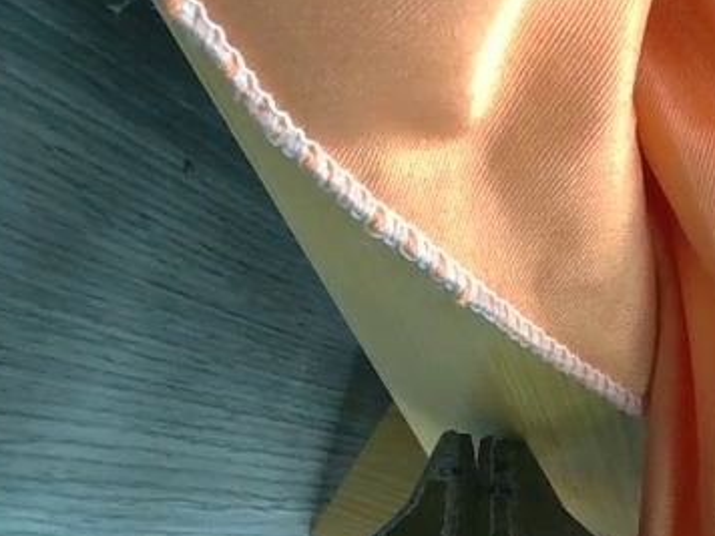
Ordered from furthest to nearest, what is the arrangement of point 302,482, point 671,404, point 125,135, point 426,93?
point 302,482, point 125,135, point 671,404, point 426,93

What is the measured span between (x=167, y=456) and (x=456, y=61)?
0.127 metres

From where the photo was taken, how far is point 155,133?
165 mm

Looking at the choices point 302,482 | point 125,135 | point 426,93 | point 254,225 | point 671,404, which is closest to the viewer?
point 426,93

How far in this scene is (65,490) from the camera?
162mm

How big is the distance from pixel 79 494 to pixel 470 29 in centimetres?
12.5

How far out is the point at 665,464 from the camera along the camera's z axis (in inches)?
4.00

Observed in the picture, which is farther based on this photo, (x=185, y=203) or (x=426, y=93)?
(x=185, y=203)

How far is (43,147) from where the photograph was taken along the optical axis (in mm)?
148

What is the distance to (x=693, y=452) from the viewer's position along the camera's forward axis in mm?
100

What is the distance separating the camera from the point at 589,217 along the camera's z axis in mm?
88

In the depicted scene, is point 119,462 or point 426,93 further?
point 119,462

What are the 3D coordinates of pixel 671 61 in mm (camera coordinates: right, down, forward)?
(31, -20, 83)

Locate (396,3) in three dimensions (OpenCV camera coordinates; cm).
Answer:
(0.4, -2.1, 7.3)

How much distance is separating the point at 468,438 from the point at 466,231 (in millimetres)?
58

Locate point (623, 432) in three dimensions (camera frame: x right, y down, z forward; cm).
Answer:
(3.6, 2.2, 11.2)

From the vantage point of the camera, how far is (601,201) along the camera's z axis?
0.286ft

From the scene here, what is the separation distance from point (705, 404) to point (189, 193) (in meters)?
0.110

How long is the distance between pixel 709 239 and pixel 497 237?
0.073 ft

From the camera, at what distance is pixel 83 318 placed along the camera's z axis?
15.9 centimetres

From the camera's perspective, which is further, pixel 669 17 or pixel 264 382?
pixel 264 382

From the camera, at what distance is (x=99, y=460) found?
167mm

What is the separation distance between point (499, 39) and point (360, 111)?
0.014m
